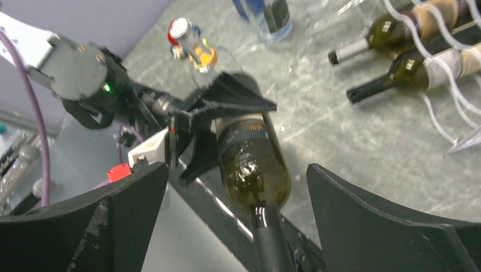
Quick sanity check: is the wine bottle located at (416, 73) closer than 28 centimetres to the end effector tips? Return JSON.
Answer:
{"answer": false}
